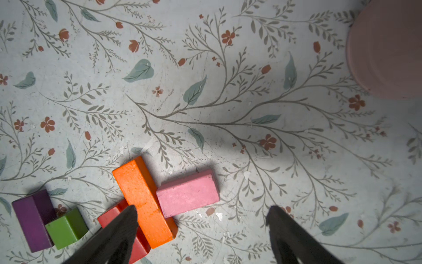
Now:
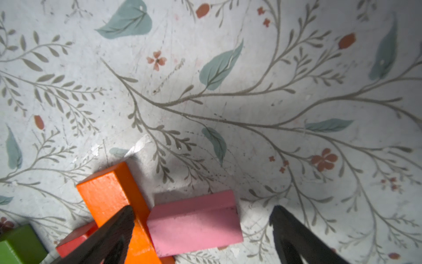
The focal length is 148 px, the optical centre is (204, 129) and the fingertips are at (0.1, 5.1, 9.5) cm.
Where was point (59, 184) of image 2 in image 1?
[98, 176]
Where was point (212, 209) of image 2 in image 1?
[197, 179]
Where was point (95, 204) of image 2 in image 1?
[123, 183]
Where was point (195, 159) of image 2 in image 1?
[185, 149]
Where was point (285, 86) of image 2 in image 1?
[234, 98]
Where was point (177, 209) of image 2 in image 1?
[175, 183]
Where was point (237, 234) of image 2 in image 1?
[215, 195]
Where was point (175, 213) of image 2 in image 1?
[174, 185]
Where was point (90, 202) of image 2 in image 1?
[120, 182]
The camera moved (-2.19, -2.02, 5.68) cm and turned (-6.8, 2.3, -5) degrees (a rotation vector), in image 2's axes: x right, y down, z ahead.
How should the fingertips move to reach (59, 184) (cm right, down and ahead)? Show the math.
Same point in image 1: (98, 176)
Lens distortion: small
With the camera's turn undone = (98, 176) rotated by (6.8, -2.3, 5) degrees = (89, 149)
Disparity in y = 149 - 184 = -35 px
Pixels from centre = 149 - 129 = 20 px
Depth = (focal length * move down - pixels from centre * move ahead) / disparity = (148 * (-2.02) - 20 * 5.68) / (-35) = (-298.96 - 113.6) / (-35) = -412.56 / (-35) = 11.8 cm
Right of the camera ~ -11.6 cm
Down from the camera ~ 4.1 cm
From the fingertips = (right, down, depth) - fingertips = (-11.6, 4.1, 11.8) - (0.1, 5.1, 9.5) = (-11.7, -1.0, 2.3) cm
Between the fingers? no
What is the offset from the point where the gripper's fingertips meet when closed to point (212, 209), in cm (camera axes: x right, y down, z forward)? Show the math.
Same point in image 1: (197, 179)
Lens distortion: small
With the camera's turn undone = (197, 179) rotated by (6.8, -2.3, 5) degrees = (188, 159)
Disparity in y = 159 - 209 = -50 px
Pixels from centre = 159 - 129 = 30 px
Depth = (focal length * move down - pixels from centre * move ahead) / disparity = (148 * (-2.02) - 30 * 5.68) / (-50) = (-298.96 - 170.4) / (-50) = -469.36 / (-50) = 9.4 cm
Right of the camera ~ 0.5 cm
Down from the camera ~ 4.7 cm
From the fingertips = (right, down, depth) - fingertips = (0.5, 4.7, 9.4) - (0.1, 5.1, 9.5) = (0.4, -0.4, -0.1) cm
Between the fingers? yes
